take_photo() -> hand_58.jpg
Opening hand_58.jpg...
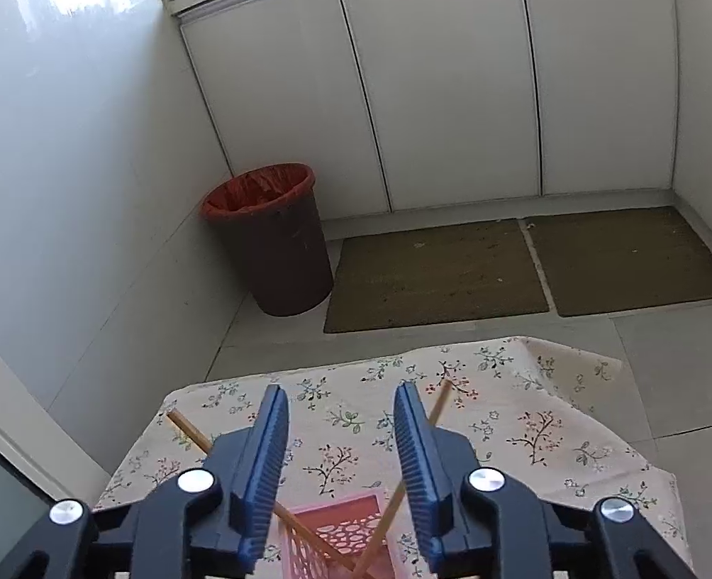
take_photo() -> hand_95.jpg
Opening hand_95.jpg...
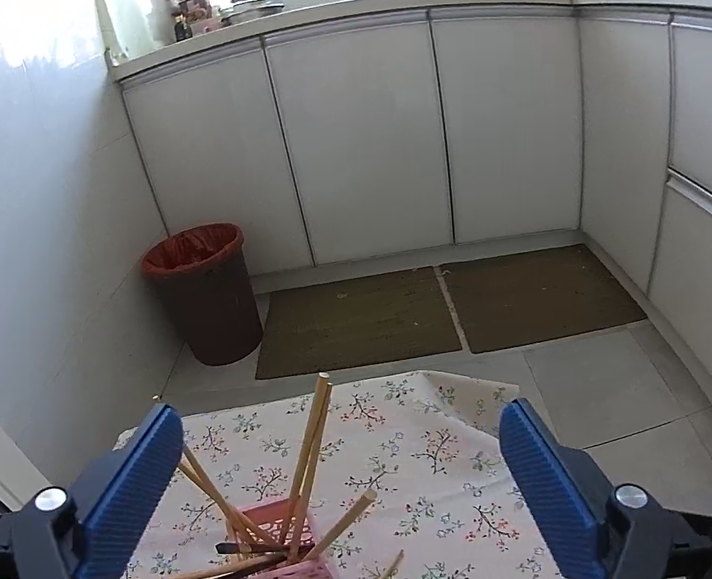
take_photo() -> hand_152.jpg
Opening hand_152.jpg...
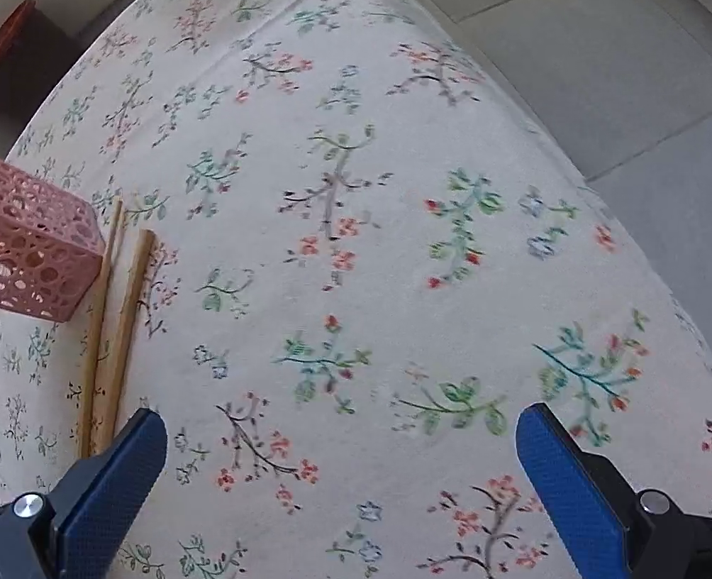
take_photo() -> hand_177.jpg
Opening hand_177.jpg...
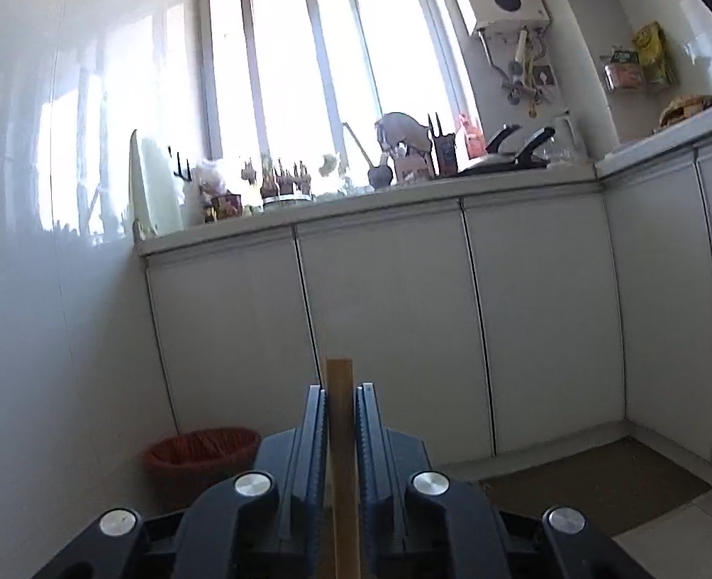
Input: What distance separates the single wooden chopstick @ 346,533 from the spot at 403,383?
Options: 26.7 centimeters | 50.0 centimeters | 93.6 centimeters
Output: 93.6 centimeters
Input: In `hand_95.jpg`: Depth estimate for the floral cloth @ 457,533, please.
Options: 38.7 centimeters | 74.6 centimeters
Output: 38.7 centimeters
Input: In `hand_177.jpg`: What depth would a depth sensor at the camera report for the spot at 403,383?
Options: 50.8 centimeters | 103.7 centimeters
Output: 103.7 centimeters
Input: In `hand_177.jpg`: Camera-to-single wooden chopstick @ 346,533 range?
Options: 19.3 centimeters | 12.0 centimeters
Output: 12.0 centimeters
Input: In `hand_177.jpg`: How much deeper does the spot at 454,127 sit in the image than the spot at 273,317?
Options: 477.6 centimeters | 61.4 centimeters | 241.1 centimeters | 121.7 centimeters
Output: 61.4 centimeters
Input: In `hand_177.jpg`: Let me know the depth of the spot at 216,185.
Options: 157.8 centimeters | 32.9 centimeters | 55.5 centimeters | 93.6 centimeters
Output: 157.8 centimeters
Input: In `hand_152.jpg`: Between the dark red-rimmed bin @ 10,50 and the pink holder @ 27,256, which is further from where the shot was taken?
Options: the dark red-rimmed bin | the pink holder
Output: the dark red-rimmed bin
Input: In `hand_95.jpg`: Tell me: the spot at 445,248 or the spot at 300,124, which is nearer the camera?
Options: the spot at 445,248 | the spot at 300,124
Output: the spot at 300,124
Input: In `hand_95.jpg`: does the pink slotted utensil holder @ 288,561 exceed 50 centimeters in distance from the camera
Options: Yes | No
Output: No
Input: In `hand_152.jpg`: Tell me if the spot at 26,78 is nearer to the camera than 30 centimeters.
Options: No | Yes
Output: No
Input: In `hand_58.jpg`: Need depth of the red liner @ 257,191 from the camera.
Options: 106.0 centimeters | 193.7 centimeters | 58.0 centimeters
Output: 106.0 centimeters
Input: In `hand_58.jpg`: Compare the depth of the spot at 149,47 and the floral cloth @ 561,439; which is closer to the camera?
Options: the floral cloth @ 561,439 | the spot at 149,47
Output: the floral cloth @ 561,439
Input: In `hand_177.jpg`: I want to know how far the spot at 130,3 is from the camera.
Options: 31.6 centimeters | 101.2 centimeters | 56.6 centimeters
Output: 101.2 centimeters
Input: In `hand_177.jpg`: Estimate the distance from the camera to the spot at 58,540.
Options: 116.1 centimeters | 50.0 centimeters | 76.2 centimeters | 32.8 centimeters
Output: 50.0 centimeters
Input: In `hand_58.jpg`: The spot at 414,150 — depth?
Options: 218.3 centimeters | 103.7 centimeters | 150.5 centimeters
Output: 103.7 centimeters
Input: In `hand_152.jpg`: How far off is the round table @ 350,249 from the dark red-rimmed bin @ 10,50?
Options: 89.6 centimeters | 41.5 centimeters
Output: 89.6 centimeters
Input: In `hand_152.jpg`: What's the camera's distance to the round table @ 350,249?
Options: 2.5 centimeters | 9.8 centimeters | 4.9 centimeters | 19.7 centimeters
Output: 19.7 centimeters
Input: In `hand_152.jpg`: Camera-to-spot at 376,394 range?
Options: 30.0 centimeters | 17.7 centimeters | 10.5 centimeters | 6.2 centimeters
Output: 17.7 centimeters
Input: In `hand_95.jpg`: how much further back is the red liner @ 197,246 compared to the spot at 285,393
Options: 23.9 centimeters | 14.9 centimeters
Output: 14.9 centimeters
